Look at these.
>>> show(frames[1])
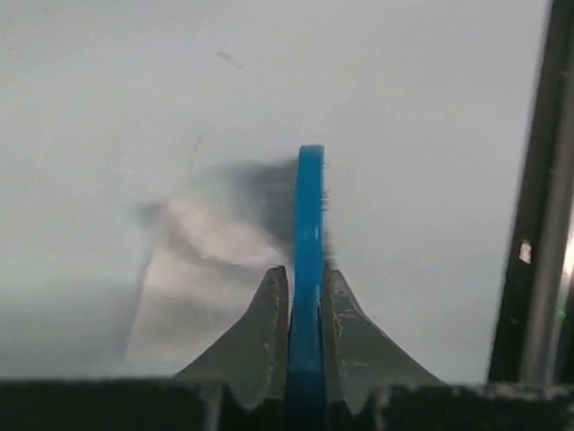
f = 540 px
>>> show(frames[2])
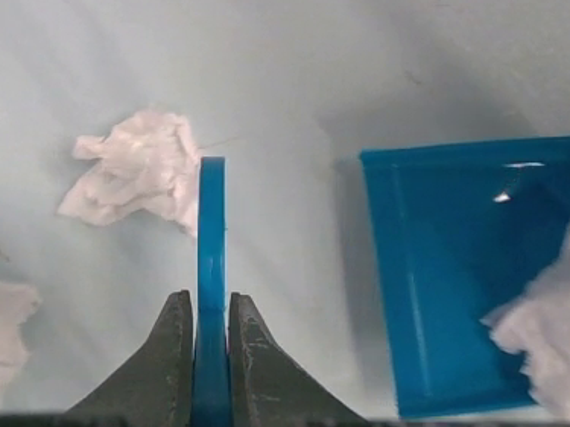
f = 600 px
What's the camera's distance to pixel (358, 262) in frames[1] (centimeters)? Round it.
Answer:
I'd estimate 25 centimetres.
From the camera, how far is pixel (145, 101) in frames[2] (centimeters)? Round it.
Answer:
31 centimetres or so.
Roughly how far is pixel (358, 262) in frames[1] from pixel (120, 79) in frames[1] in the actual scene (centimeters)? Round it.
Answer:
roughly 13 centimetres
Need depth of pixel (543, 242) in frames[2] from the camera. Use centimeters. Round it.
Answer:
About 30 centimetres.
